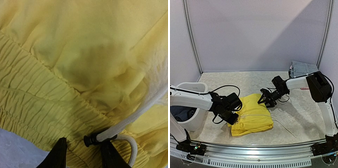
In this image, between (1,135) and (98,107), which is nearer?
(98,107)

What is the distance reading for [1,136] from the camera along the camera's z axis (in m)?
0.126

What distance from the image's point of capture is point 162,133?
9.7 cm

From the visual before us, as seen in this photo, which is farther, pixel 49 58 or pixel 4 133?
pixel 4 133

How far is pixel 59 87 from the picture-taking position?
0.095m

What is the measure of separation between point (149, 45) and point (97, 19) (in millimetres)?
52

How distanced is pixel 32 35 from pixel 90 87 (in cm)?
6.9

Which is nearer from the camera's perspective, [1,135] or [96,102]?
[96,102]

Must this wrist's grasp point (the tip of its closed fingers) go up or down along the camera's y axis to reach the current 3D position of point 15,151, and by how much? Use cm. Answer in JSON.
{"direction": "down", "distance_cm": 4.3}

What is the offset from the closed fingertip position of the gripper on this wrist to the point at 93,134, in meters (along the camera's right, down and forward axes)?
(0.008, -0.008, 0.003)

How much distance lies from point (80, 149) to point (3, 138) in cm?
11.3

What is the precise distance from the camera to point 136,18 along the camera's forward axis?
89 millimetres

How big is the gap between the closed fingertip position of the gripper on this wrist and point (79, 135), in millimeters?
8

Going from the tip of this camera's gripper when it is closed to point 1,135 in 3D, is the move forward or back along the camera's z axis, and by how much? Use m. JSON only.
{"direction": "forward", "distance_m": 0.032}

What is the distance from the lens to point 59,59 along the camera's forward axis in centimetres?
9.5

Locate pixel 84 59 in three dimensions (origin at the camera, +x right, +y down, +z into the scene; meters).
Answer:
(0.001, -0.021, 0.097)

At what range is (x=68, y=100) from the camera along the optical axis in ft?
0.315

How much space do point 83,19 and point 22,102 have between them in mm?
86

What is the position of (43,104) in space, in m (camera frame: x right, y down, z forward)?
(-0.033, 0.017, 0.093)

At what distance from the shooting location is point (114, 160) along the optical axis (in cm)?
6.1

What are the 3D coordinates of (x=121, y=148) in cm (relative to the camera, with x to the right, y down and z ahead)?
(3.5, 6.1, 9.6)

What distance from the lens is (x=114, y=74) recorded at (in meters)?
0.098

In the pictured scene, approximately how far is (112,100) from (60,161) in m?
0.063

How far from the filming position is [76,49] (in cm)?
9.4
